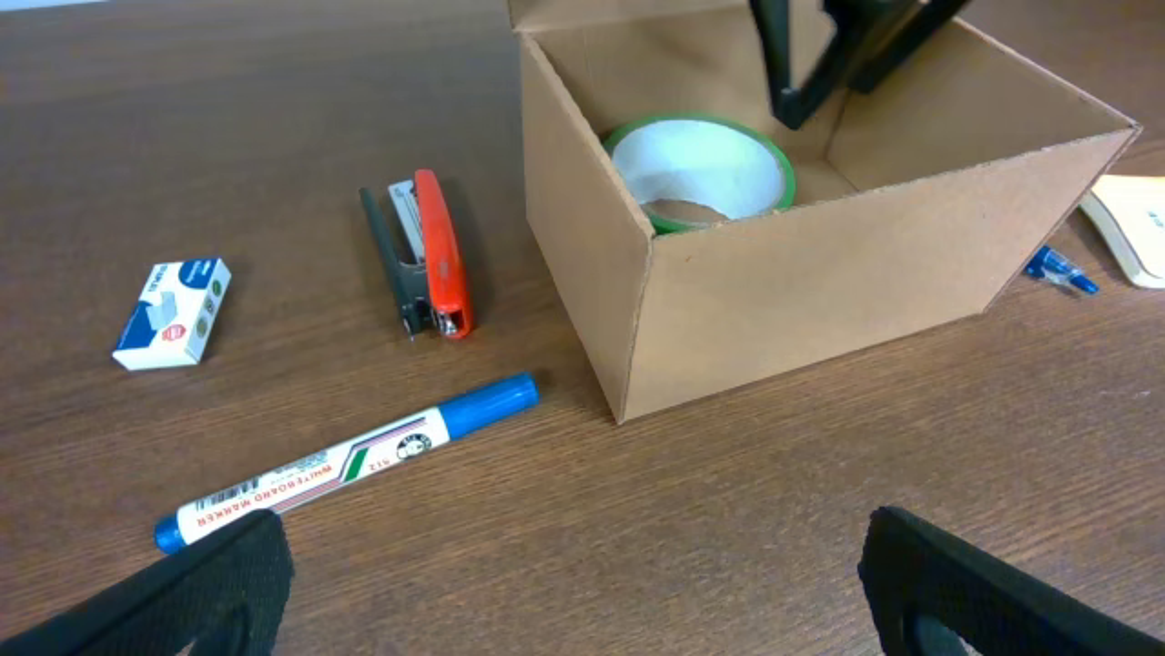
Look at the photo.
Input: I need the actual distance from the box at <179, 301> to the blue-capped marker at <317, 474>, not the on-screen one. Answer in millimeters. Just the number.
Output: 113
